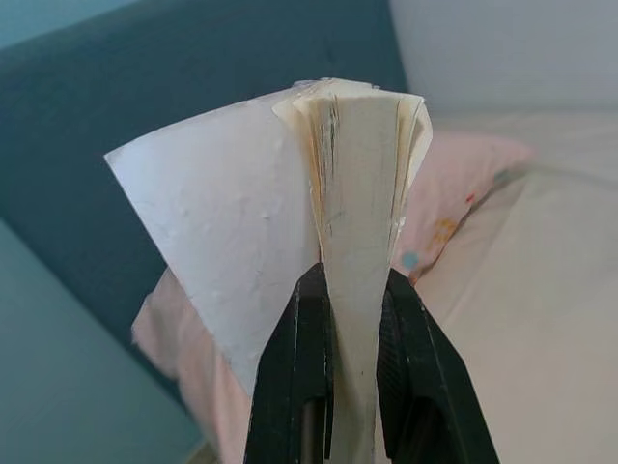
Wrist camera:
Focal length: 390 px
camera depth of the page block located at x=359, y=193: 7.7 cm.
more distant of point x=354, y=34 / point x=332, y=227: Point x=354, y=34.
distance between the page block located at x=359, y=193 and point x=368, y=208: 0.3 cm.
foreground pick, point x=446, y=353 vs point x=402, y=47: Point x=446, y=353.
